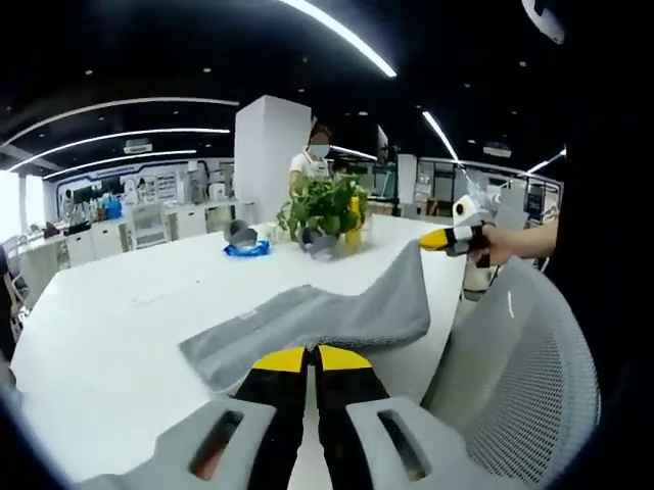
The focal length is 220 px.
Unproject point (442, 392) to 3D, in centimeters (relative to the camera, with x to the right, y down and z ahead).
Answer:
(17.6, 20.3, 21.6)

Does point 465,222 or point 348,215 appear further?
point 348,215

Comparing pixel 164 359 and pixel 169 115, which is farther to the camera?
pixel 169 115

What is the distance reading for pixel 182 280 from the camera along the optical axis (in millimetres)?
548

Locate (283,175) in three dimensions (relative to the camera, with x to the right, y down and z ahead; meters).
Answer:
(-0.578, -1.227, 3.445)

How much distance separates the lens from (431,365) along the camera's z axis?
27.5 centimetres

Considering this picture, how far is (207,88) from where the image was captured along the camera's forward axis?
246.0 centimetres

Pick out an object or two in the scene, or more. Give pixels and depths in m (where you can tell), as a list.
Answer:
- grey towel [327,315]
- white table [112,326]
- potted plant [327,207]: 0.797 m
- blue cloth [248,248]: 0.771 m

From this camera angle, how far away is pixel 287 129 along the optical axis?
332.6 cm

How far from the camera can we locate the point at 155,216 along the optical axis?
211.4cm

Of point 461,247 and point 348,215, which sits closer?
point 461,247

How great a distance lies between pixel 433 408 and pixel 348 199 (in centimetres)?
74.1

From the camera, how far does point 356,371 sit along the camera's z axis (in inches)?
3.09

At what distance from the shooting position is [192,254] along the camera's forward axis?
30.27 inches

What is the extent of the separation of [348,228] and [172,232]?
2.499m

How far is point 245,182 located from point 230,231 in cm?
308.8

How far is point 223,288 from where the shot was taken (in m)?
0.526

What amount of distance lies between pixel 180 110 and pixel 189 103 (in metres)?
0.361
